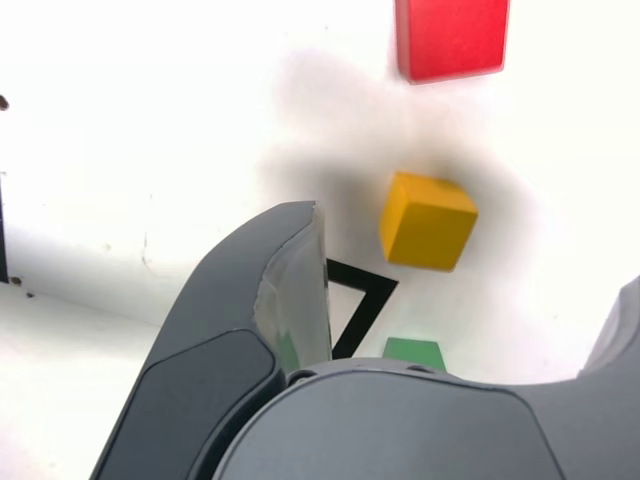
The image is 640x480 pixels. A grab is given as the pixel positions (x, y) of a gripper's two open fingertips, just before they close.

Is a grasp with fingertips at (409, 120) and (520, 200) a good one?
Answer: No

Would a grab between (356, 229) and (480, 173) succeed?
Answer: Yes

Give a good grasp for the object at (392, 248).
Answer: [[364, 173], [468, 247]]

